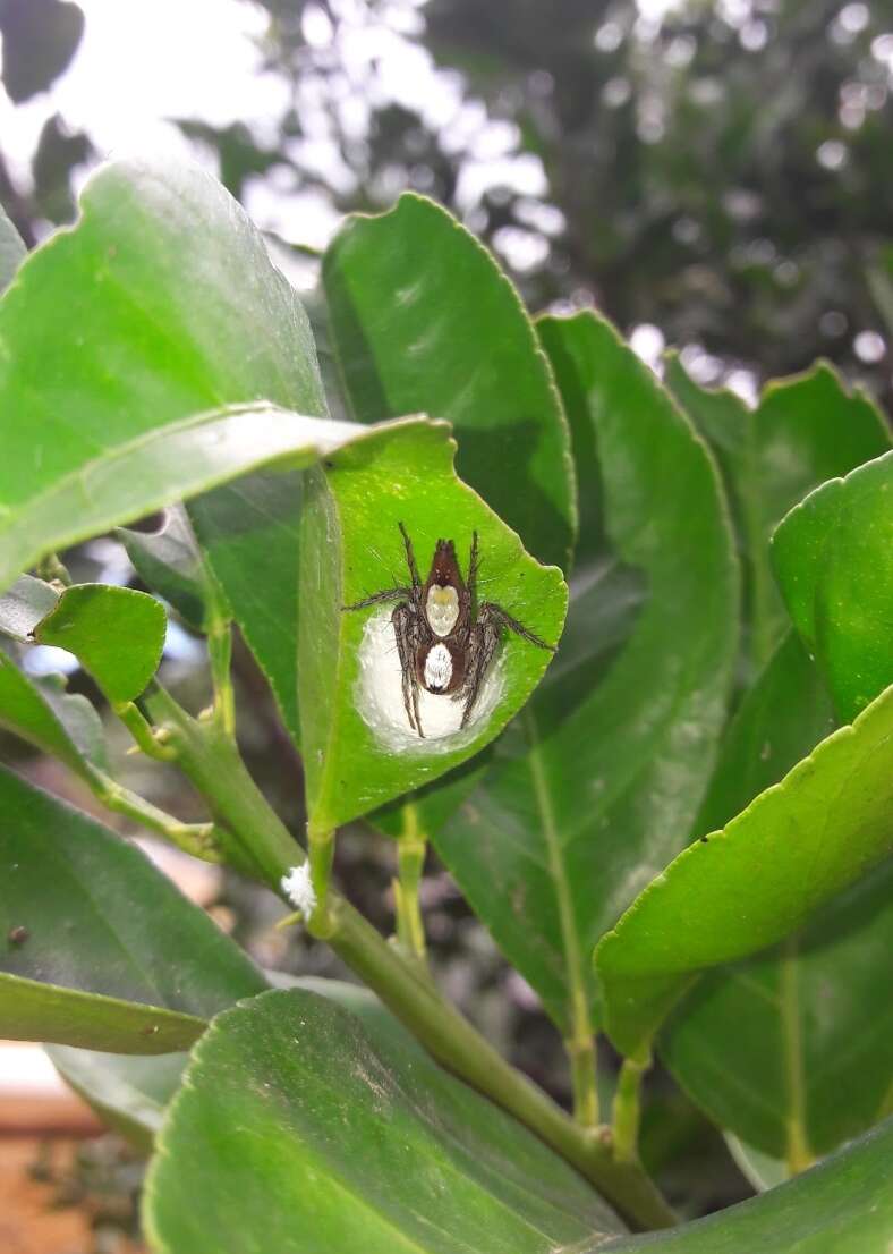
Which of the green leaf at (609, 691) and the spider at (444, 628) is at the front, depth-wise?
The spider.
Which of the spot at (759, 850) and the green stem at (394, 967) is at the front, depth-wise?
The spot at (759, 850).
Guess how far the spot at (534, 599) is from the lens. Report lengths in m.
0.127 m.
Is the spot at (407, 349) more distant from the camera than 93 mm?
Yes.
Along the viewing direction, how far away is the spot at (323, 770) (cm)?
14.1 cm.
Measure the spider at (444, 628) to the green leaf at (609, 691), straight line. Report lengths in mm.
48 mm.
